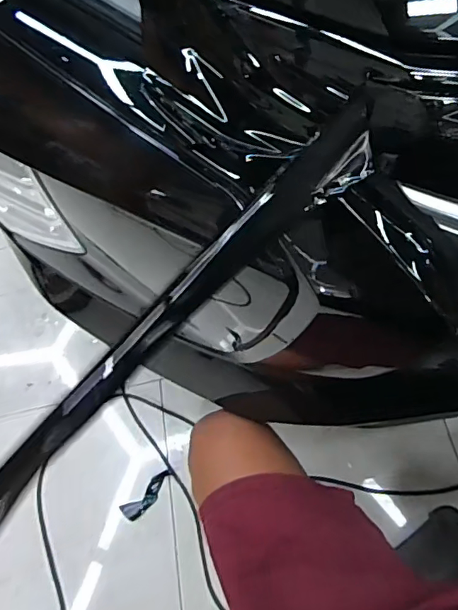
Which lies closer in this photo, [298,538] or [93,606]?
[298,538]

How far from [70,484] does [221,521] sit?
62.0 cm

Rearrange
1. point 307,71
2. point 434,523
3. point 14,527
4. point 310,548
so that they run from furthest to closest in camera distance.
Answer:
point 14,527
point 434,523
point 310,548
point 307,71

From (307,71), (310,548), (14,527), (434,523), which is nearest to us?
(307,71)

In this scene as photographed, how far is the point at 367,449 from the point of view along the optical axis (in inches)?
41.00

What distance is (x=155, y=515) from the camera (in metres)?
1.12

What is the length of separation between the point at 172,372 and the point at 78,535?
653 mm

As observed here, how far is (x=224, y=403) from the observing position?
2.204 ft

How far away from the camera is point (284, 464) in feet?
2.12

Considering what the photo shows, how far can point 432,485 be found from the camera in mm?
1006

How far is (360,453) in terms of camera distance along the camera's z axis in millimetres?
1041

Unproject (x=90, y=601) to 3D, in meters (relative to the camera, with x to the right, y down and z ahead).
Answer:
(-0.259, 0.570, 1.114)

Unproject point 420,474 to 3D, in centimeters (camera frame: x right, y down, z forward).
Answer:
(39.1, 33.0, 101.3)

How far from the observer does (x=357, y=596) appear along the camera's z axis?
531 mm

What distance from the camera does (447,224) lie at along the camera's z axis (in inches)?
11.35

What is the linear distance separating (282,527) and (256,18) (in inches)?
20.05

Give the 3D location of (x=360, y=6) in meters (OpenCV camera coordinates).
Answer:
(0.073, -0.164, 0.243)

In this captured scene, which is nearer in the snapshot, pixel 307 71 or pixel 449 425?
pixel 307 71

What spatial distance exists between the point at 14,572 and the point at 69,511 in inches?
5.20

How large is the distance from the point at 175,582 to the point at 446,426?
622mm

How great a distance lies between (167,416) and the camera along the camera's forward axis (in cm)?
116.0

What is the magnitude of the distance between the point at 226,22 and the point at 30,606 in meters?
1.16

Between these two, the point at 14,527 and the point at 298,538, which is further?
the point at 14,527
